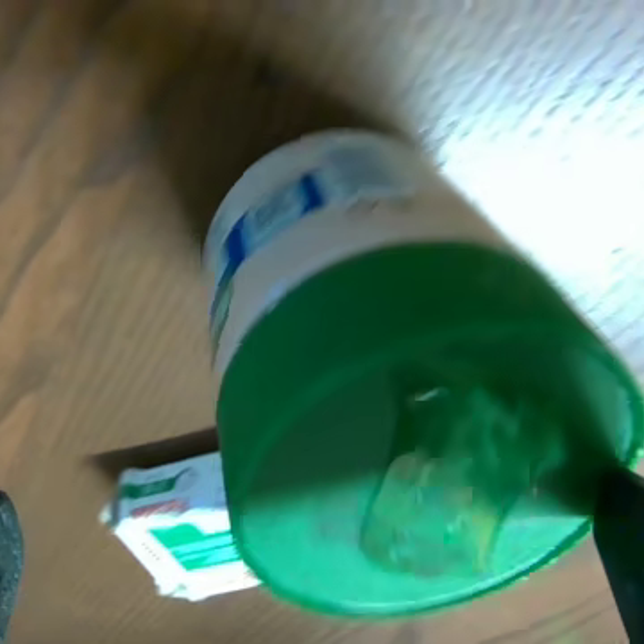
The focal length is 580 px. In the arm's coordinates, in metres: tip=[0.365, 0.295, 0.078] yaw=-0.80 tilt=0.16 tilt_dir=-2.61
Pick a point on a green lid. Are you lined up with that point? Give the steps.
Green lid: pixel (426, 430)
Where the gripper would land: (294, 532)
Gap right in the picture ≈ 0.019 m
Gap up in the picture ≈ 0.023 m
Picture right, in the arm's axes = (cos(yaw), sin(yaw)) = (cos(-0.80), sin(-0.80)) = (0.697, -0.717)
Picture up, in the arm's axes = (-sin(yaw), cos(yaw)) = (0.717, 0.697)
Move = gap right · picture right + gap up · picture up = 0.019 · (0.697, -0.717) + 0.023 · (0.717, 0.697) = (0.030, 0.002) m
Goal = tip + move = (0.365, 0.295) + (0.030, 0.002) = (0.395, 0.297) m
Length of the move = √(0.030² + 0.002²) = 0.030 m
Lined up (within 0.02 m)? 0.030 ≥ 0.02, so no
